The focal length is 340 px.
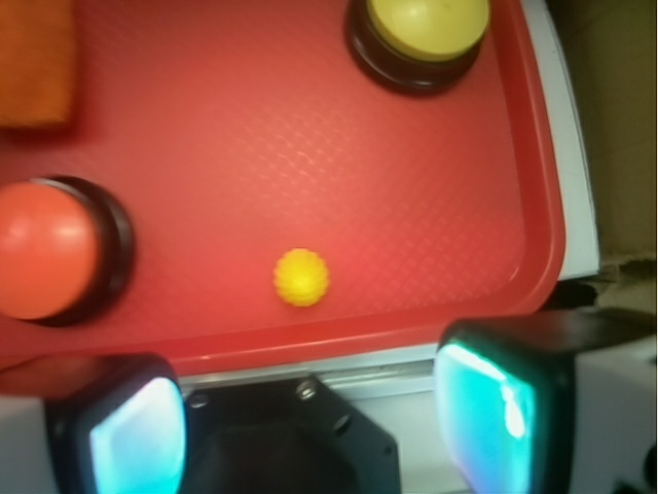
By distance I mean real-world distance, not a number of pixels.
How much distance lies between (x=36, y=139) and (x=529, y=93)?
312 mm

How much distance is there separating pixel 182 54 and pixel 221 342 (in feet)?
0.59

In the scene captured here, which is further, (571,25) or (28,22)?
(571,25)

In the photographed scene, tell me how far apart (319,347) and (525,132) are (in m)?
0.19

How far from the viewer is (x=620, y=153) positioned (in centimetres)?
21.0

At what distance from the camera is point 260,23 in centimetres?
20.8

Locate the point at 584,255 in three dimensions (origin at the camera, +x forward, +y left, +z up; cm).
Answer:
(22.3, -18.9, -0.3)

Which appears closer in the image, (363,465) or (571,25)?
(363,465)

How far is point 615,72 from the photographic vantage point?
20.3 centimetres

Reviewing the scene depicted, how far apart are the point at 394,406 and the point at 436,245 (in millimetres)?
102

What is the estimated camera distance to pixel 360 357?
20.1 cm

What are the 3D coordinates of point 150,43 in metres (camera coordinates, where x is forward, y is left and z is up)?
(0.204, 0.102, 0.131)

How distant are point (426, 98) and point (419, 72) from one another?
0.02m

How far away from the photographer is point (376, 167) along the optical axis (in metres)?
0.21

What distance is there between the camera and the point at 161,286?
20.0 centimetres

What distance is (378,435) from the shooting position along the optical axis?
18.8cm

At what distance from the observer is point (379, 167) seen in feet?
0.69

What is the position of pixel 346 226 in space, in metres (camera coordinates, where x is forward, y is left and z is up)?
(0.208, -0.021, 0.015)

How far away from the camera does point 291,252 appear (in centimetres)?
19.5

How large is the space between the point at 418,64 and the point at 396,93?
0.03m
